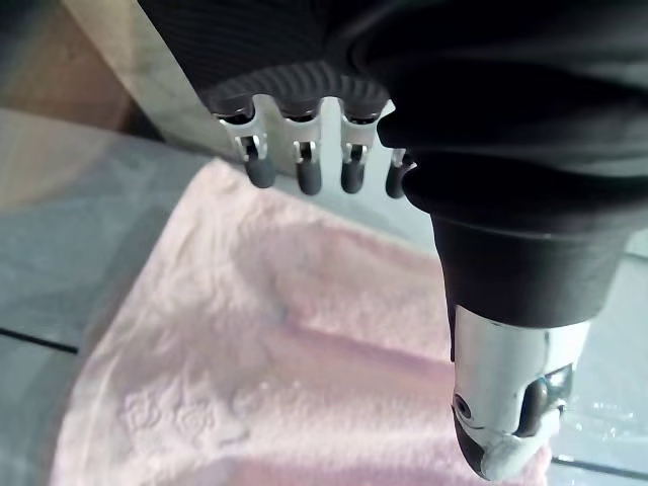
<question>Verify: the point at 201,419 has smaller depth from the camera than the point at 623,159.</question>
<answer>No.</answer>
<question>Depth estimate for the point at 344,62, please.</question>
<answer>Approximately 6.7 cm.</answer>
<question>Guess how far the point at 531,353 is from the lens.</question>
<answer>Approximately 7.9 cm.</answer>
